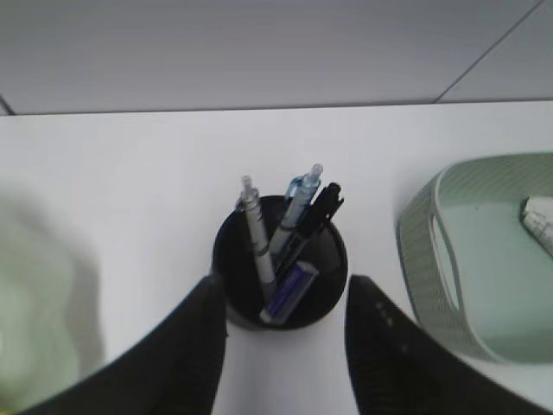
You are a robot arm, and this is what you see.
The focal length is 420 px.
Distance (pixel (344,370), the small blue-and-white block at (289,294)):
13 cm
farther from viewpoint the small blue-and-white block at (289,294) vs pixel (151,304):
pixel (151,304)
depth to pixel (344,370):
33 cm
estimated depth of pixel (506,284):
38 cm
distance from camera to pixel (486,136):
44 cm
